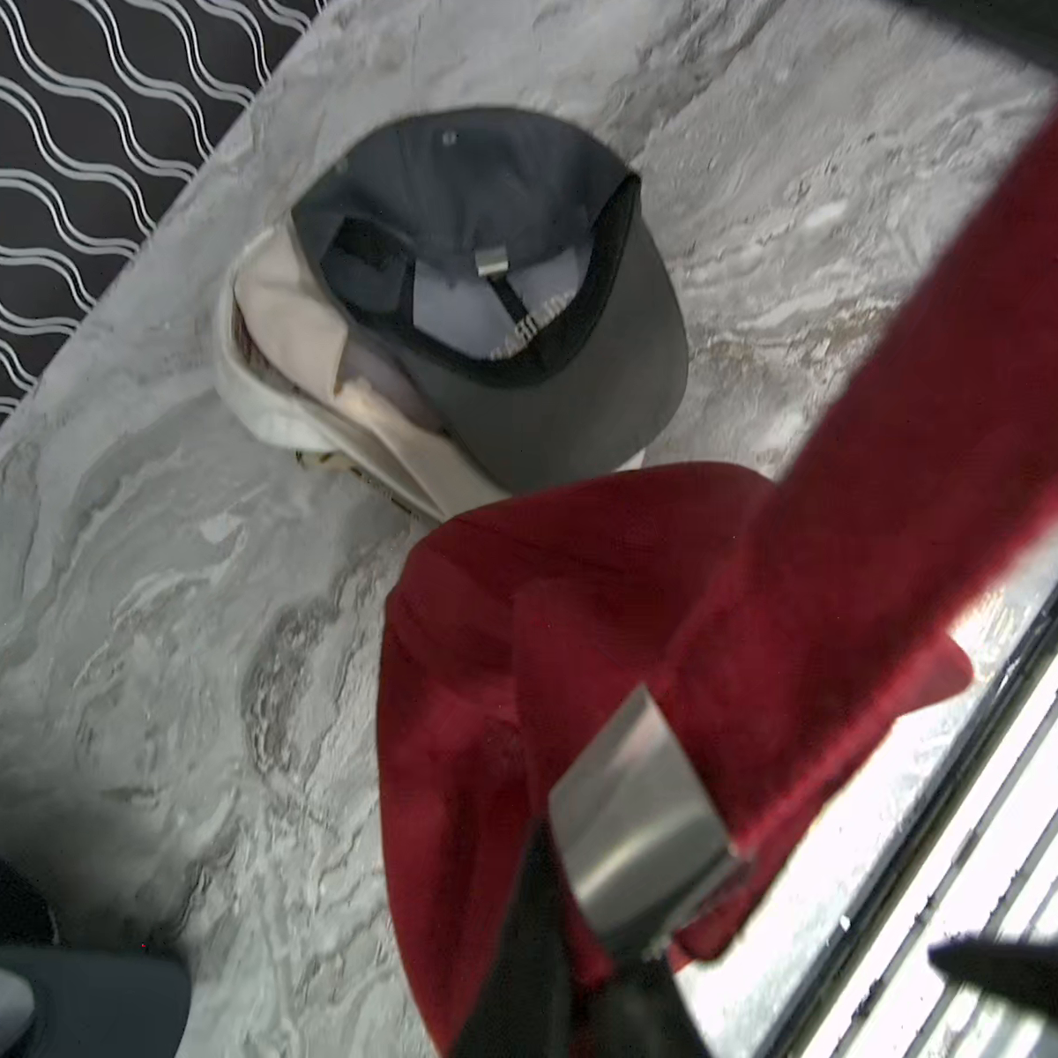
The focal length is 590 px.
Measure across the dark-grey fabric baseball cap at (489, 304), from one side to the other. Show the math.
True size ≈ 17.2 cm
Edge pixels: (410, 375), (636, 174)
Size in pixels = √((636 - 410)² + (375 - 174)²) = 302 px
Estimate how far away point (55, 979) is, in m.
0.328
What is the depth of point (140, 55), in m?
0.439
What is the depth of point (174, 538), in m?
0.450
